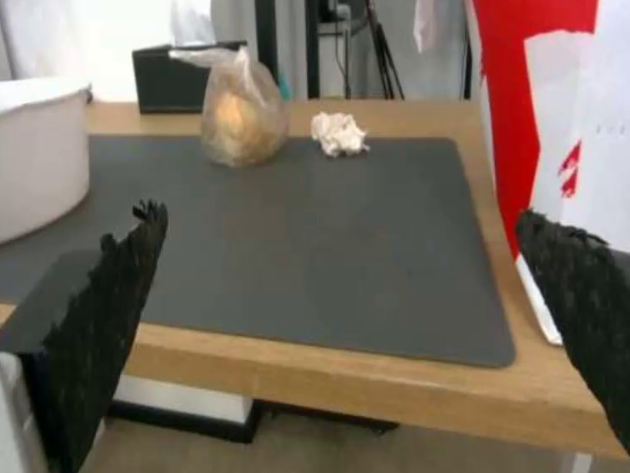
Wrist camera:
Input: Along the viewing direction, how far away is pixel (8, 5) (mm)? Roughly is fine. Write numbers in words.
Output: nine hundred forty-eight millimetres
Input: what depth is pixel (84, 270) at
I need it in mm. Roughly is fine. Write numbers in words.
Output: ninety-two millimetres
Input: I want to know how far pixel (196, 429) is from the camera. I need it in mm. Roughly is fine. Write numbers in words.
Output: one thousand two hundred seventy-eight millimetres
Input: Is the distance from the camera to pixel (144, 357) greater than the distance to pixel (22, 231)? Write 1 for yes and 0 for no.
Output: 0
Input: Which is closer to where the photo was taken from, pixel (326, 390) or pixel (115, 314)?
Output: pixel (115, 314)
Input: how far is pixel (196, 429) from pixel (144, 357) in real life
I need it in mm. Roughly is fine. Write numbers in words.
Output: one thousand one hundred millimetres
